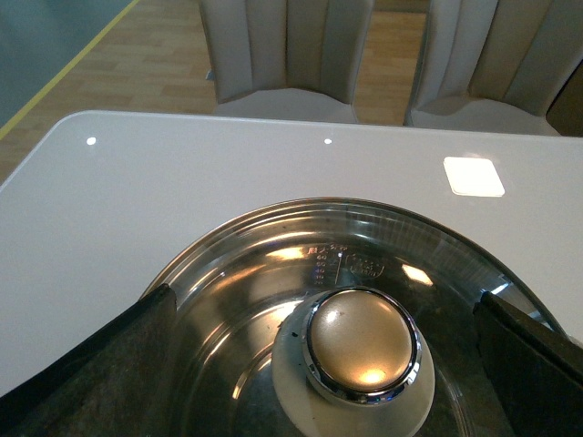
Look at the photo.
Query: Where in the image do you see the shiny lid knob, and how far from the camera (in millimeters)?
Result: (363,344), 128 mm
Query: How far are pixel (289,99) and pixel (290,294) from each other, in millimeters? Roughly is fine.
Result: 1002 mm.
Query: Judging from the image, how far is pixel (477,199) from pixel (518,50), in millimeters? Roughly is fine.
Result: 840 mm.
